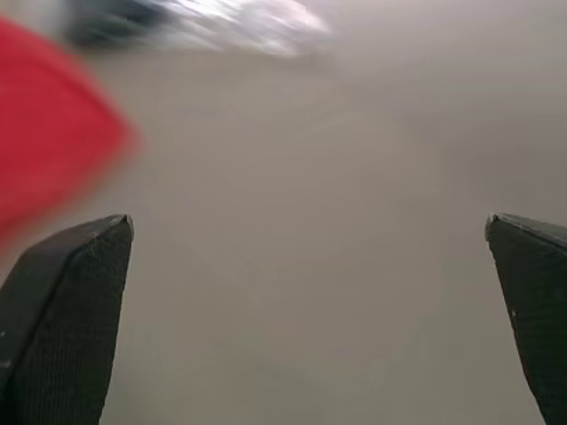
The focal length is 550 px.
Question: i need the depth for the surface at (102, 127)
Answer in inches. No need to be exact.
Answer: Around 13 inches

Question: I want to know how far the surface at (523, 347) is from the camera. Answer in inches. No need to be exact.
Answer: Around 4 inches

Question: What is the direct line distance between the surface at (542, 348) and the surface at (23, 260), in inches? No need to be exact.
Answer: Around 3 inches

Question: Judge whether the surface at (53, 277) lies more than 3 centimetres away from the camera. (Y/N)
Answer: Y

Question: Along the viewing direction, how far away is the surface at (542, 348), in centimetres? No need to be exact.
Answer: Around 8 centimetres

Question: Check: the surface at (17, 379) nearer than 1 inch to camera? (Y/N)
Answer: N

